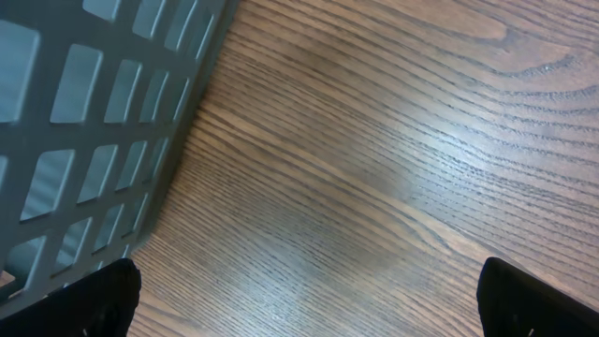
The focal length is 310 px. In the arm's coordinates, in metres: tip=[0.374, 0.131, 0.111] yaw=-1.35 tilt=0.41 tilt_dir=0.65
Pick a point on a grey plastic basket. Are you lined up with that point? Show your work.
Grey plastic basket: at (107, 60)
Where the gripper would land: (329, 204)
Error right in the image ~ -0.072 m
Error up in the image ~ 0.071 m
Image right, in the arm's axes = (cos(yaw), sin(yaw)) = (cos(-1.35), sin(-1.35)) = (0.219, -0.976)
Image up, in the arm's axes = (-sin(yaw), cos(yaw)) = (0.976, 0.219)
Move = error right * image right + error up * image up = -0.072 * (0.219, -0.976) + 0.071 * (0.976, 0.219) = (0.054, 0.086) m
New position = tip + move = (0.374, 0.131) + (0.054, 0.086) = (0.428, 0.217) m
Distance to move = sqrt(0.054**2 + 0.086**2) = 0.102 m
Lined up (within 0.02 m)? 0.102 >= 0.02, so no
